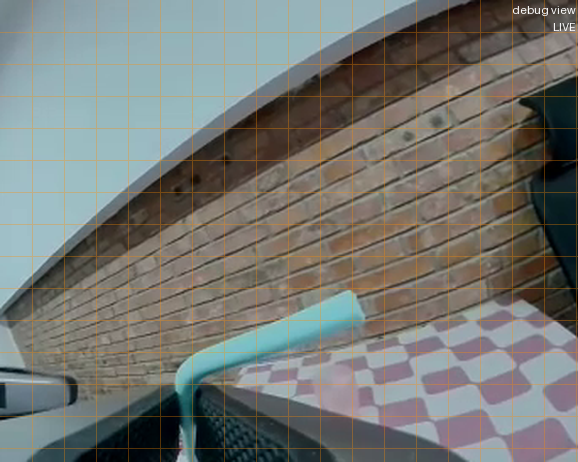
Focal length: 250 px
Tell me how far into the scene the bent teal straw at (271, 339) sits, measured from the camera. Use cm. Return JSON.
{"estimate_cm": 8.0}
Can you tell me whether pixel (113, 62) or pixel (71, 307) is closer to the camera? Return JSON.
{"estimate": "pixel (113, 62)"}
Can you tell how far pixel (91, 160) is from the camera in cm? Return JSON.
{"estimate_cm": 67.5}
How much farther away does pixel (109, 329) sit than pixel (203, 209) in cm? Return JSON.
{"estimate_cm": 14.4}
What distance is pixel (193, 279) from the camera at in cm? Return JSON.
{"estimate_cm": 79.7}
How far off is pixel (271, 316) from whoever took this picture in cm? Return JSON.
{"estimate_cm": 75.0}
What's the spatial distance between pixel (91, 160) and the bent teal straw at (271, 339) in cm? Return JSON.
{"estimate_cm": 91.5}
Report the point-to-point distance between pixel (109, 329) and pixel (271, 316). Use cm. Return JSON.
{"estimate_cm": 80.3}
